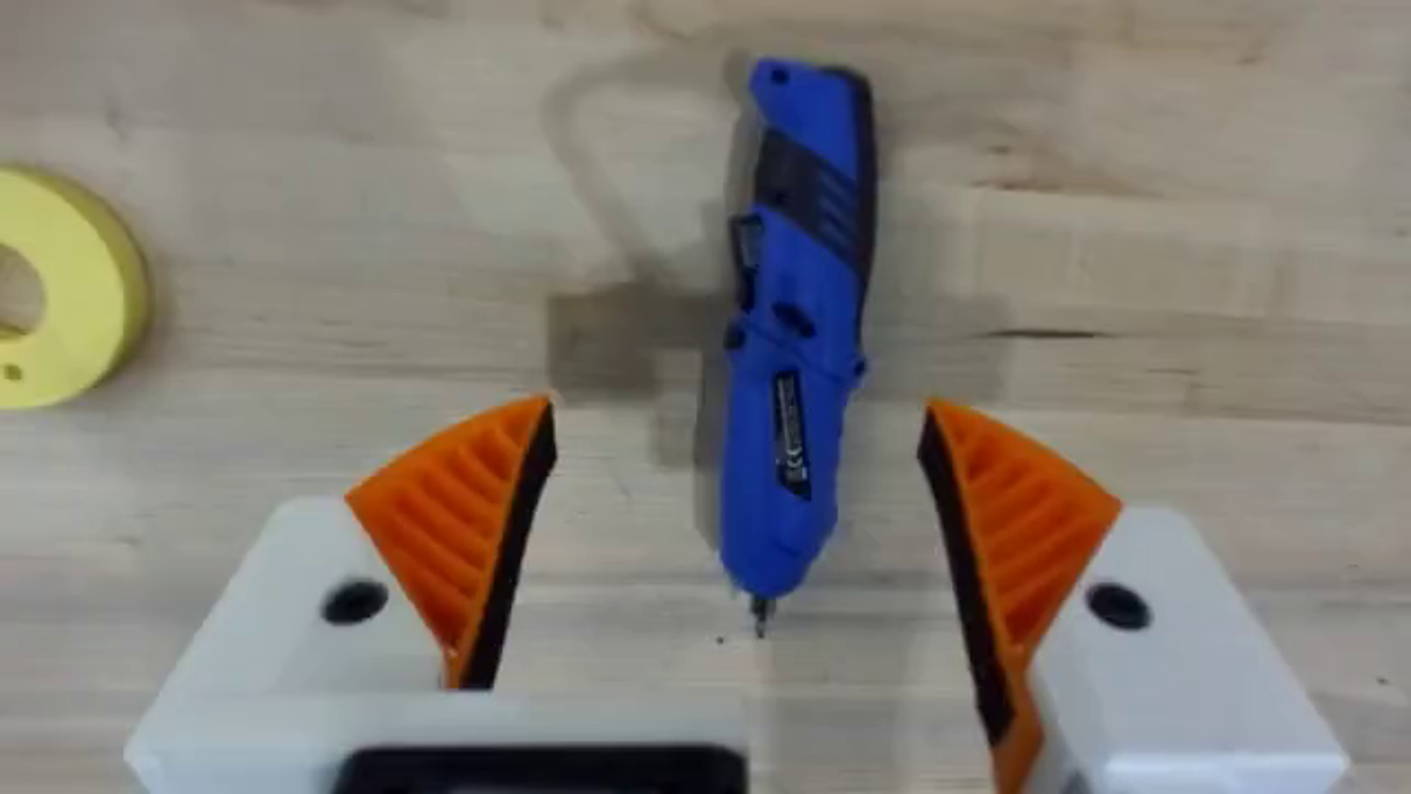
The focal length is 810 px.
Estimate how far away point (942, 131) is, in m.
0.314
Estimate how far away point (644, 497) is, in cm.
34.3
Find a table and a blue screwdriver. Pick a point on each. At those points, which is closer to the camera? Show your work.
Table: at (1193, 199), depth ≈ 33.0 cm
Blue screwdriver: at (788, 362), depth ≈ 29.0 cm
Depths: 29.0 < 33.0
Answer: blue screwdriver
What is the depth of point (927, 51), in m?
0.307
